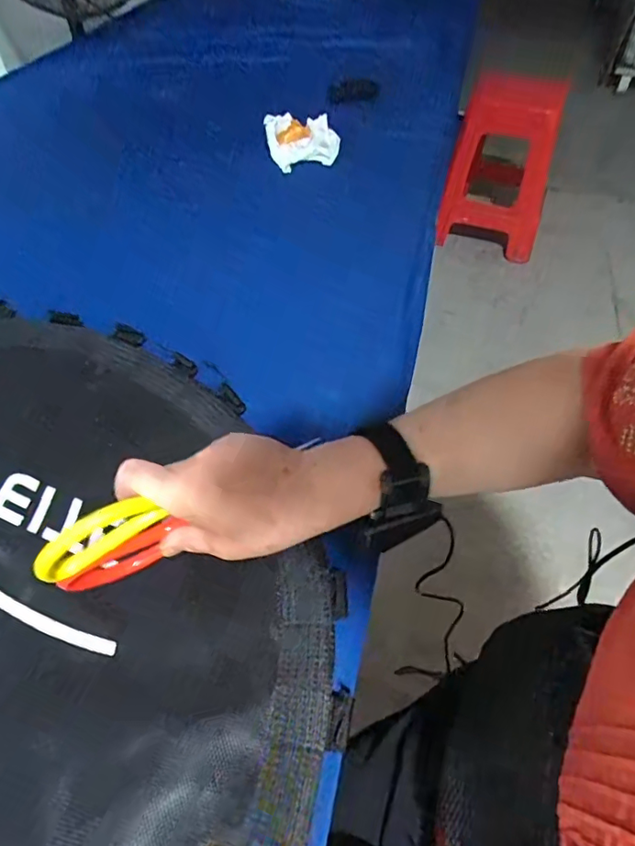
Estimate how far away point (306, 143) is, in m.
0.864
